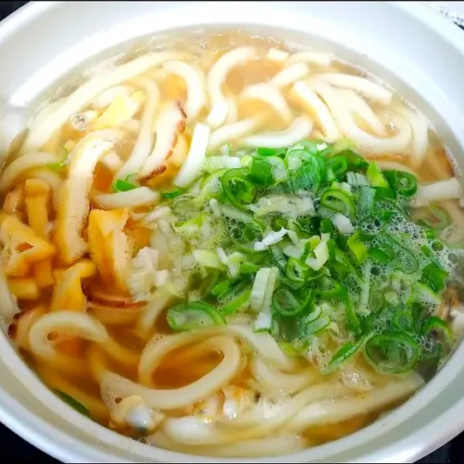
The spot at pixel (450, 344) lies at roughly 13.5 inches from the camera.
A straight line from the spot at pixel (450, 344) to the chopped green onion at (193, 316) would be 4.0 inches long.
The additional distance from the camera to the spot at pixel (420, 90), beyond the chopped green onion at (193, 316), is 2.5 inches.
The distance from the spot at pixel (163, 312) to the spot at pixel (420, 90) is 6.3 inches.
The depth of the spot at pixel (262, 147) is 15.1 inches.
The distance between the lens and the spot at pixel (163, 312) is 13.7 inches.
